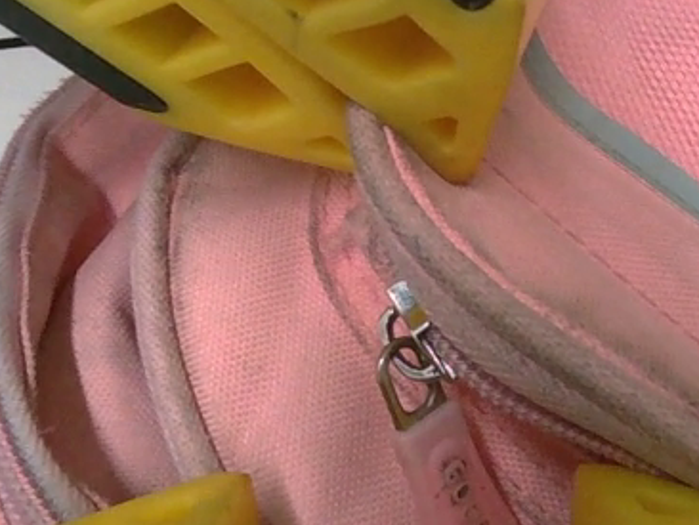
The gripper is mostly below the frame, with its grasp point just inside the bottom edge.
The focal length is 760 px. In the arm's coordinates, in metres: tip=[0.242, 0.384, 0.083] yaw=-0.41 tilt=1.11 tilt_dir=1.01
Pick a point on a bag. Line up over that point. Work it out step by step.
Bag: pixel (214, 338)
Where the gripper would land: (411, 509)
Gap right in the picture: about -0.027 m
Gap up in the picture: about 0.021 m
Picture right, in the arm's axes = (cos(yaw), sin(yaw)) = (cos(-0.41), sin(-0.41)) = (0.917, -0.399)
Picture up, in the arm's axes = (-sin(yaw), cos(yaw)) = (0.399, 0.917)
Move = gap right * picture right + gap up * picture up = -0.027 * (0.917, -0.399) + 0.021 * (0.399, 0.917) = (-0.016, 0.030) m
New position = tip + move = (0.242, 0.384) + (-0.016, 0.030) = (0.226, 0.414) m
Distance to move = sqrt((-0.016)^2 + 0.030^2) = 0.034 m
Lined up already (within 0.02 m)? 0.034 >= 0.02, so no
